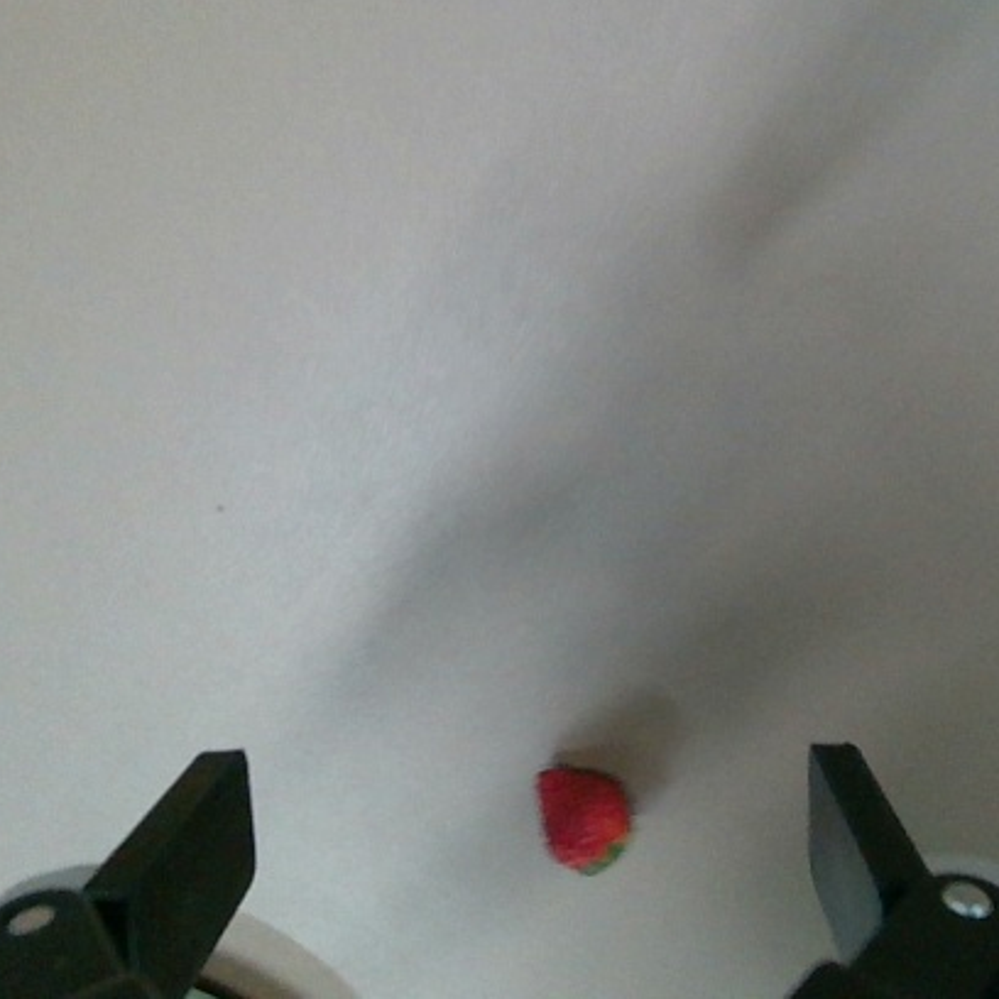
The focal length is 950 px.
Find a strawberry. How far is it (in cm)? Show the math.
Position in the image: (583, 819)
Endpoints: (583, 767), (583, 872)
Apparent size = 872 - 767 = 105 px
Real size ≈ 3.6 cm
Distance from the camera = focal length × real size / apparent size = 950 × 3.6 / 105 = 32.6 cm
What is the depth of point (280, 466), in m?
0.31
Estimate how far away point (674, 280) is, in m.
0.26
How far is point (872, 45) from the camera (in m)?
0.22
